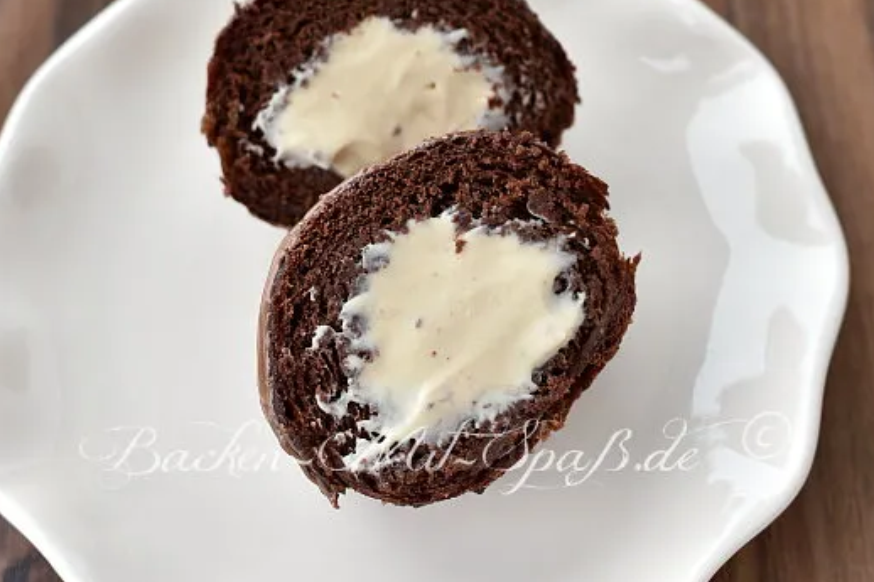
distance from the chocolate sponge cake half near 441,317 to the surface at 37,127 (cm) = 11
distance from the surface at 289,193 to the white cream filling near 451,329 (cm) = 6
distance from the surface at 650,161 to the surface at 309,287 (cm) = 9
